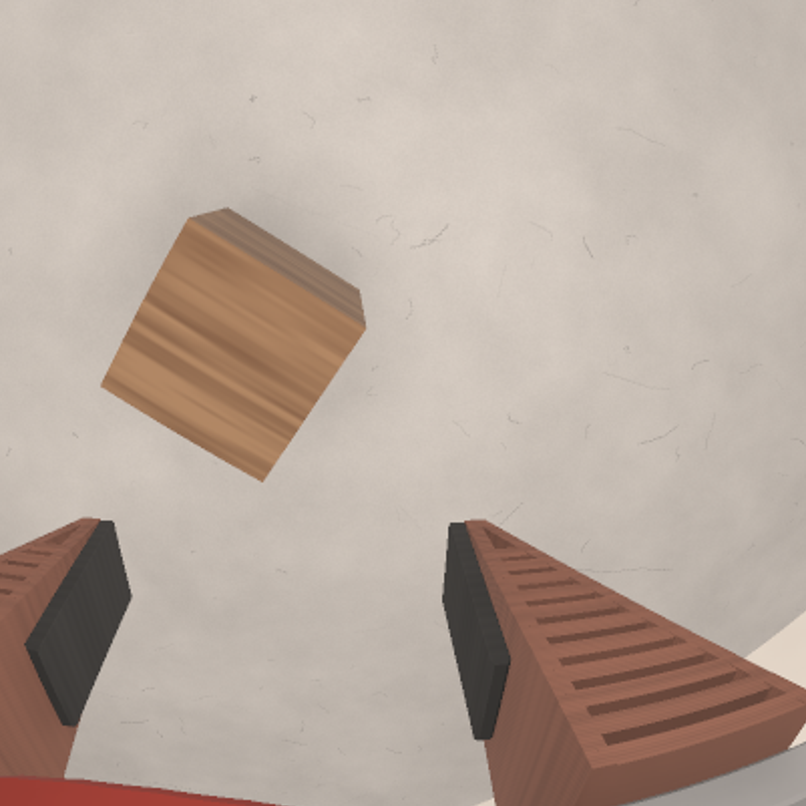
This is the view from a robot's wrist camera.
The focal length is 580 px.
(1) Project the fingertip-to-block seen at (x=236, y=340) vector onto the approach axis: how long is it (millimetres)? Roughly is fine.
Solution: 53
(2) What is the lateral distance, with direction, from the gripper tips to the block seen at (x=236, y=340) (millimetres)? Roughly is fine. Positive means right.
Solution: -14
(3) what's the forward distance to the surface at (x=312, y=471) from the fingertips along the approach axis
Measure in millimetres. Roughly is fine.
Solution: 100
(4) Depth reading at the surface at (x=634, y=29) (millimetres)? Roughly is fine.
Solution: 150
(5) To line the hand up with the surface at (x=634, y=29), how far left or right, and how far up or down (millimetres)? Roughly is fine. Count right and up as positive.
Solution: (102, 111)
